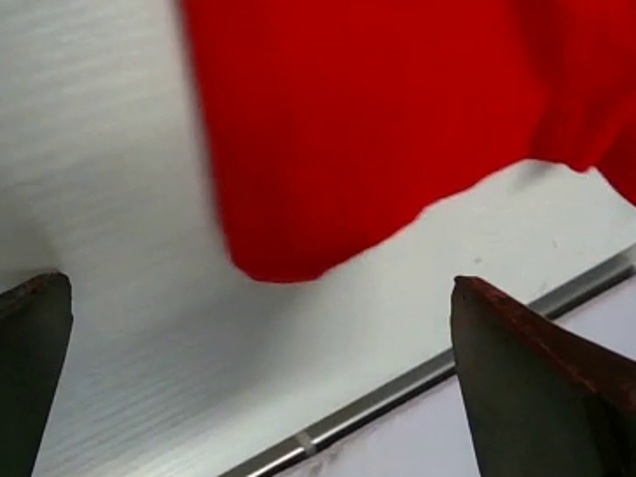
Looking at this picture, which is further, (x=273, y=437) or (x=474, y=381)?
(x=273, y=437)

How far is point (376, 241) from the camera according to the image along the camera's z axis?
18.9cm

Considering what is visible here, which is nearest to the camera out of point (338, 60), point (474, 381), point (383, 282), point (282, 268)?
point (474, 381)

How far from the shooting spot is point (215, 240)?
166 millimetres

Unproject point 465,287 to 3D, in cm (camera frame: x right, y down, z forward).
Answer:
(3.0, 1.0, 14.0)

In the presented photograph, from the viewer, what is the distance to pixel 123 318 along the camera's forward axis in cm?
16.3

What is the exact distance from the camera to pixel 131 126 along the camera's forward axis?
13.8 cm

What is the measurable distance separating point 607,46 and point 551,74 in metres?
0.019

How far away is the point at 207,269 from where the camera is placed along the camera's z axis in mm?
169

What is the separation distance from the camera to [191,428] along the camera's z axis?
198 mm

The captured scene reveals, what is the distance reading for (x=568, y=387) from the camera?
0.089 metres

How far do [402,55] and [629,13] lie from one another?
78 millimetres

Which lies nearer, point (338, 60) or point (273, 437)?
point (338, 60)

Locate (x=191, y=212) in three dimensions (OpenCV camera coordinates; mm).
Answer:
(-29, -6, 158)

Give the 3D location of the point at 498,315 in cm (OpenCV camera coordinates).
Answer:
(3.0, 1.3, 11.8)

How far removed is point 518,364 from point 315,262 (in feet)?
0.261

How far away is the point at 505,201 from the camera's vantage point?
0.223m

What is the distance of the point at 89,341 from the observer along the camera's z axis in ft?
0.529

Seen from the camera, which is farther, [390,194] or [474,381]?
[390,194]

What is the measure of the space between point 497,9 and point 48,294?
0.411 ft

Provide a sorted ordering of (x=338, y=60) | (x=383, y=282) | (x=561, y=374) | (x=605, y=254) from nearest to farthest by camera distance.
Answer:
1. (x=561, y=374)
2. (x=338, y=60)
3. (x=383, y=282)
4. (x=605, y=254)

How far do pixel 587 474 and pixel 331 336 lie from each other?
129mm
